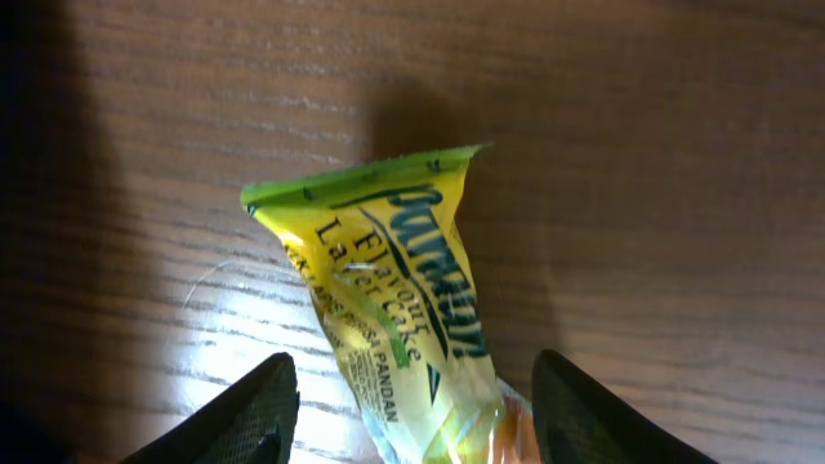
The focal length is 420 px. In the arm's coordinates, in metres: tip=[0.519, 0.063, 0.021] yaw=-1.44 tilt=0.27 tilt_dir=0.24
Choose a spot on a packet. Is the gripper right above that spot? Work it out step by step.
Packet: pixel (388, 297)
Where the gripper would land: (407, 383)
Offset right in the image: about -0.004 m
Offset up in the image: about 0.022 m
Image right, in the arm's axes = (cos(yaw), sin(yaw)) = (cos(-1.44), sin(-1.44)) = (0.130, -0.991)
Image up, in the arm's axes = (-sin(yaw), cos(yaw)) = (0.991, 0.130)
Move = offset right * image right + offset up * image up = -0.004 * (0.130, -0.991) + 0.022 * (0.991, 0.130) = (0.021, 0.007) m
New position = tip + move = (0.519, 0.063) + (0.021, 0.007) = (0.540, 0.070) m
Length of the move = sqrt(0.021^2 + 0.007^2) = 0.022 m
Lined up (within 0.02 m)? 0.022 >= 0.02, so no
